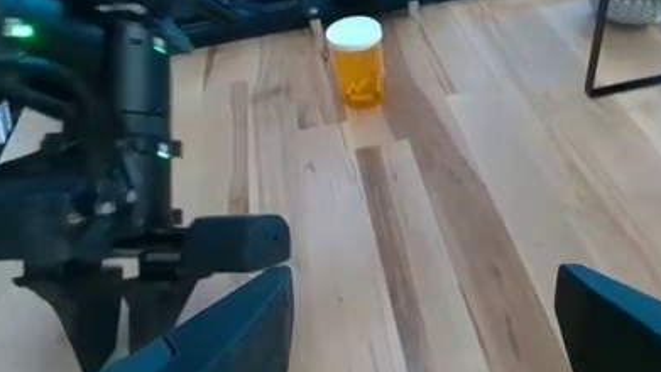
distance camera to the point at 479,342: 0.31 meters
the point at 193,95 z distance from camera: 0.54 meters
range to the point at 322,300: 0.35 meters
